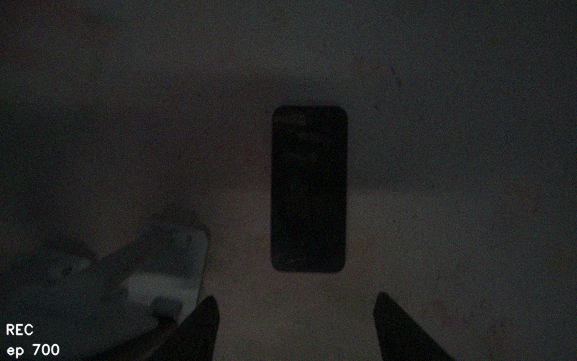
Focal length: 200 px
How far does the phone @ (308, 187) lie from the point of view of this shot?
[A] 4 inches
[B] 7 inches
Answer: [B] 7 inches
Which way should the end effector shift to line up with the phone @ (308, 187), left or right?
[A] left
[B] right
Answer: [B] right
